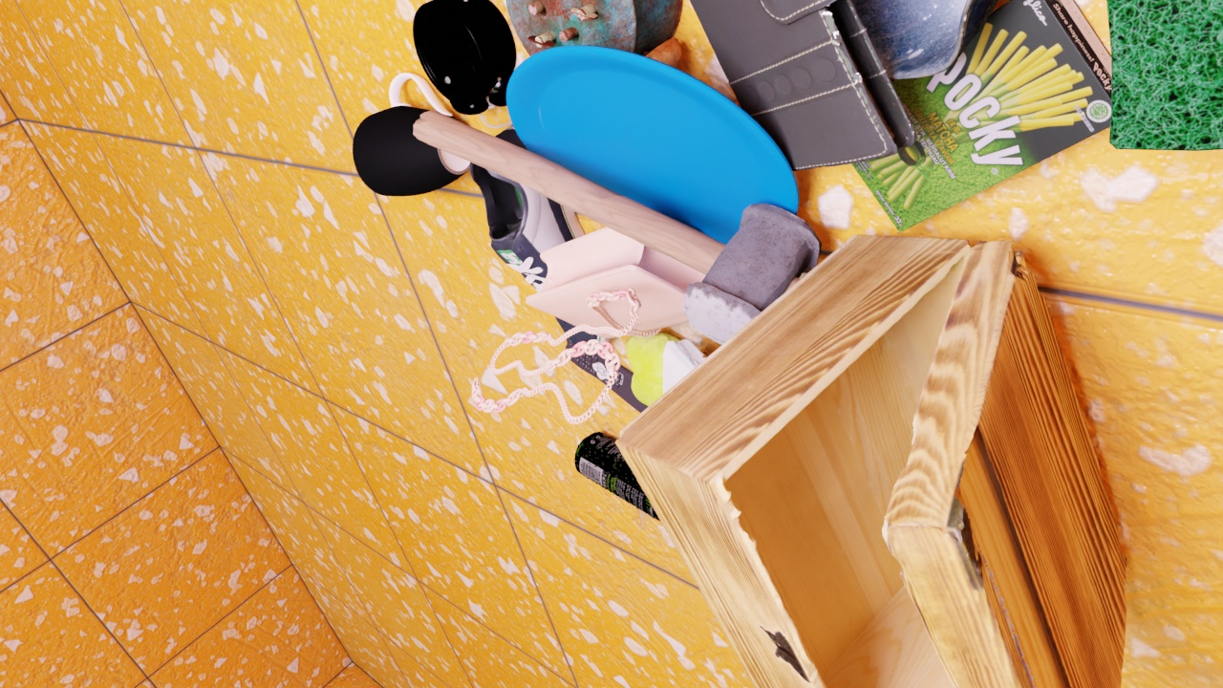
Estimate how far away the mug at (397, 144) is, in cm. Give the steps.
Edges: (411, 73), (411, 195)
Actual size ~ 12.0 cm
Size in pixels = 195 - 73 = 122 px
Focal length ~ 880 px
Distance from the camera = focal length * actual size / size in pixels = 880 * 12.0 / 122 = 86.6 cm
